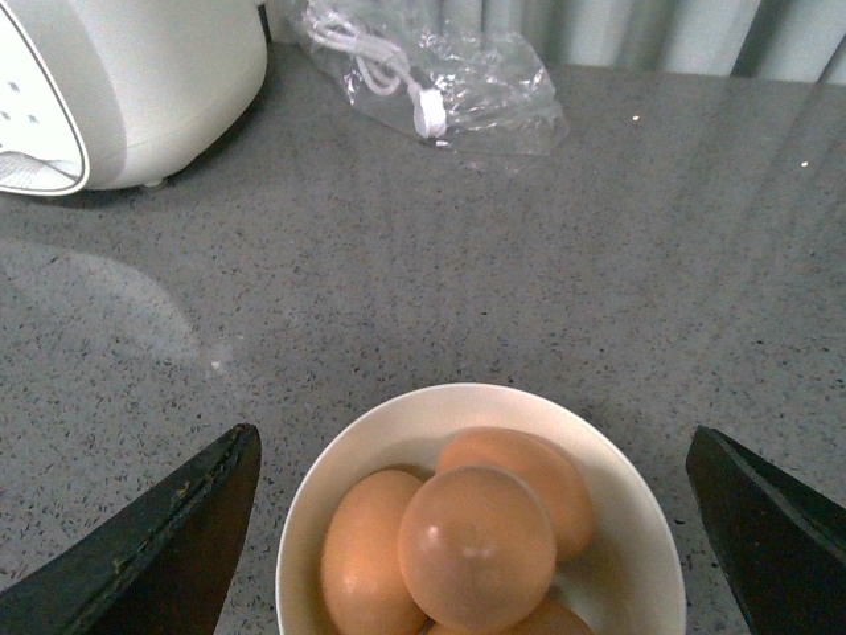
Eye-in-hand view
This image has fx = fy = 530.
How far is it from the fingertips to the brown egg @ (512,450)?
8.4 centimeters
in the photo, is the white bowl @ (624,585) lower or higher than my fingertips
Lower
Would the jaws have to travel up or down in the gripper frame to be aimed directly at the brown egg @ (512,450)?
Down
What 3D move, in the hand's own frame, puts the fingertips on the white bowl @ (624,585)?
Right by 5.6 centimeters, down by 8.5 centimeters and forward by 2.7 centimeters
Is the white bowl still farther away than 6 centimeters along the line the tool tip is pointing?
No
